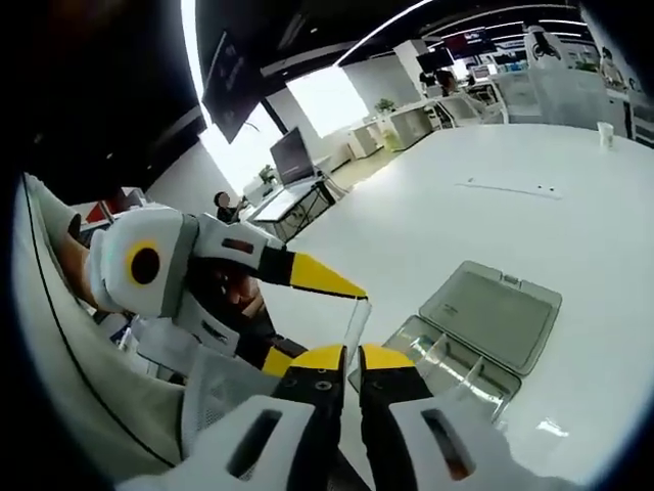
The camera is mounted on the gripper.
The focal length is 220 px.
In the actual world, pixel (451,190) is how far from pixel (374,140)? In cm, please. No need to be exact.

around 437 cm

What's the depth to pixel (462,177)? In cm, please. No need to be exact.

around 52 cm

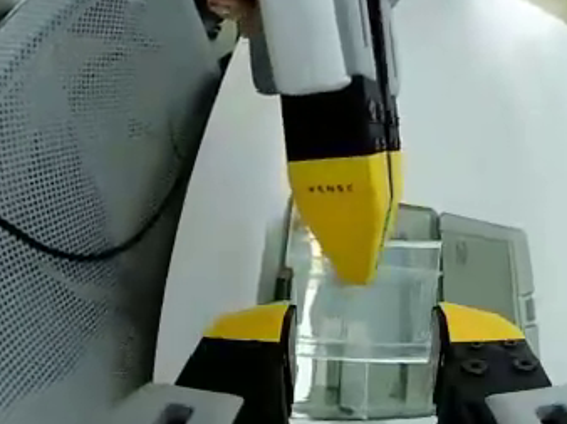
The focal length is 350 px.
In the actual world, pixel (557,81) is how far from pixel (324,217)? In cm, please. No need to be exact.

around 63 cm

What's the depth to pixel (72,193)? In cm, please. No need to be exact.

around 21 cm

